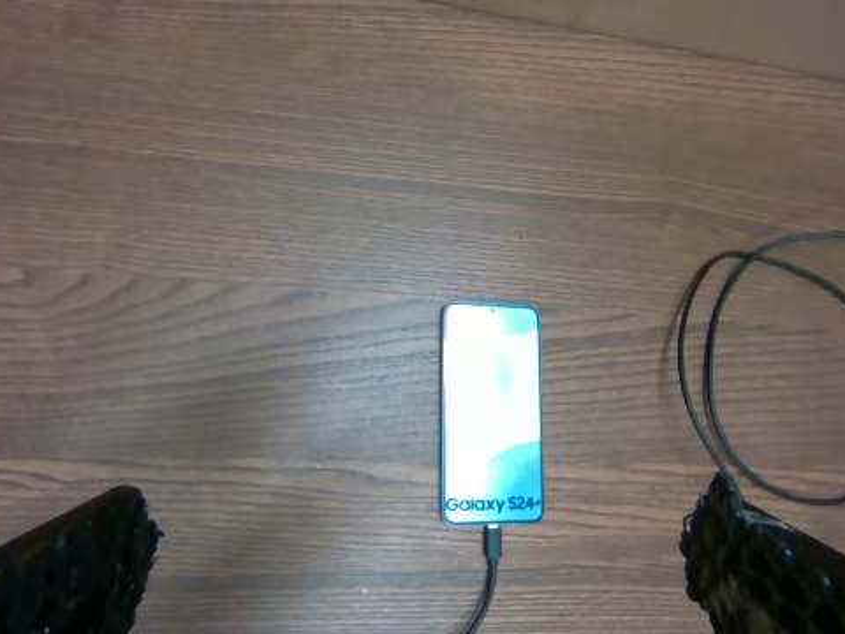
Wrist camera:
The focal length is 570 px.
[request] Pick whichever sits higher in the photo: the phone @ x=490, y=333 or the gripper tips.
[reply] the phone @ x=490, y=333
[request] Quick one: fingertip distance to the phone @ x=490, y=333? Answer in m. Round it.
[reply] 0.33 metres
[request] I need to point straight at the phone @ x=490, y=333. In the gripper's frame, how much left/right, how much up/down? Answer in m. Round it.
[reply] 0.04 metres to the right; 0.13 metres down
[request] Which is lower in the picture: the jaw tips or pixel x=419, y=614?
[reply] pixel x=419, y=614
